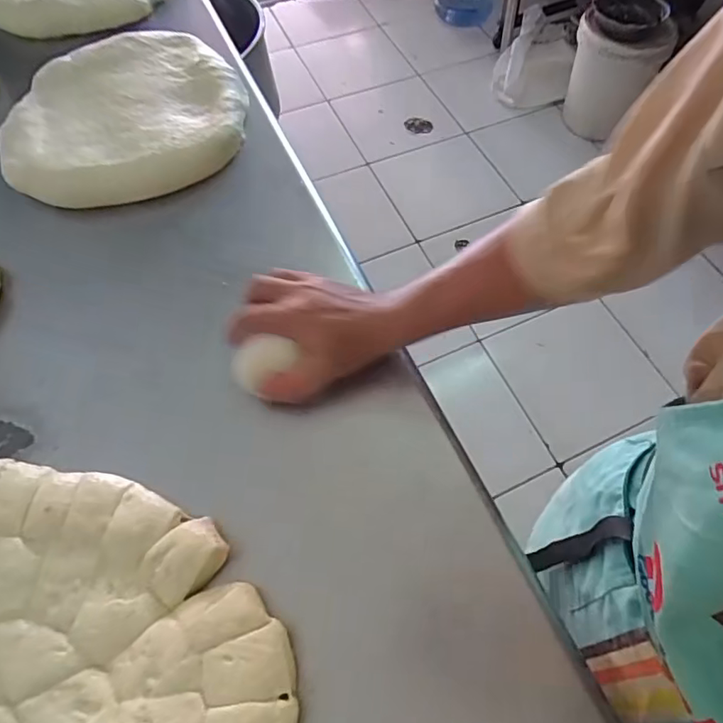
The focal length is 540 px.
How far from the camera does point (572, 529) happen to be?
0.545 meters

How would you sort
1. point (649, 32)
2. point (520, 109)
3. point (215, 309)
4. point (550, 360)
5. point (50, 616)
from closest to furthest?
point (50, 616)
point (215, 309)
point (550, 360)
point (649, 32)
point (520, 109)

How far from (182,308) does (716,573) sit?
483 millimetres

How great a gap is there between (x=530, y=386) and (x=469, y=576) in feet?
3.278

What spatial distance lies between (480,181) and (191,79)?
4.711ft

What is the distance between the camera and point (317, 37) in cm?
231.8

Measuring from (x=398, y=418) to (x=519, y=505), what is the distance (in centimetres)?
101.3

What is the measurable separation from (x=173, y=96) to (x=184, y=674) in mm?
605

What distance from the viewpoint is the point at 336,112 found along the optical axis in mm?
1994

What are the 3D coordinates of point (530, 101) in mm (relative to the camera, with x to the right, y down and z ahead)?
(693, -1068, 2087)

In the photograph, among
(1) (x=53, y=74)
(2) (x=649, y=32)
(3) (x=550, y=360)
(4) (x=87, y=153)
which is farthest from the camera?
(2) (x=649, y=32)

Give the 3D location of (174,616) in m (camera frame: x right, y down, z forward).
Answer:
(-0.127, 0.174, 0.401)

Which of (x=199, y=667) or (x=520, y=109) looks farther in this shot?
(x=520, y=109)

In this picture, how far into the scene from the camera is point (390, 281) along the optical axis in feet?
5.512

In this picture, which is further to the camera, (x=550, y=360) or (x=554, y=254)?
(x=550, y=360)

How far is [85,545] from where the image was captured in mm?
422

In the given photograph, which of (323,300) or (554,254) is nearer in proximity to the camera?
(554,254)

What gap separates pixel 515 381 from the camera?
54.20 inches

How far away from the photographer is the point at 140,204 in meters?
0.627

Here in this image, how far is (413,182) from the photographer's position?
1914 mm

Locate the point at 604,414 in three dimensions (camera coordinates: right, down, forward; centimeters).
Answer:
(63.3, 13.5, 136.2)

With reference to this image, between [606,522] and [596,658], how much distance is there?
131 millimetres

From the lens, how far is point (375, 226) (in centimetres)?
196.6
